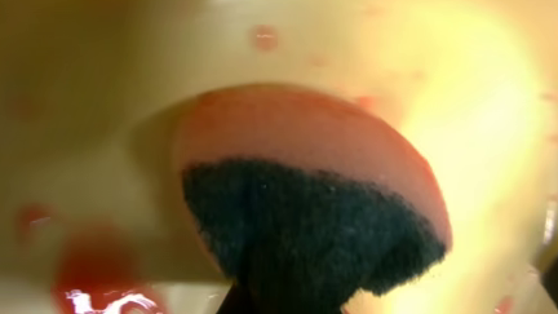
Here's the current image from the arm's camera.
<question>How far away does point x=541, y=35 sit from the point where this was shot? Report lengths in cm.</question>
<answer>Roughly 9.9 centimetres.</answer>
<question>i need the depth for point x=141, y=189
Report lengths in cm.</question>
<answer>Roughly 8.5 centimetres.</answer>
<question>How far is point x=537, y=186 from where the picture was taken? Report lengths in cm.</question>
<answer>Roughly 11.8 centimetres.</answer>
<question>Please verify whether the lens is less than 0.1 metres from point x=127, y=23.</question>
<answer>Yes.</answer>
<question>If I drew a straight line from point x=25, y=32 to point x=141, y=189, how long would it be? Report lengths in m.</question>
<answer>Roughly 0.035 metres.</answer>
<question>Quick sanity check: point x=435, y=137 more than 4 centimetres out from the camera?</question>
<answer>Yes.</answer>
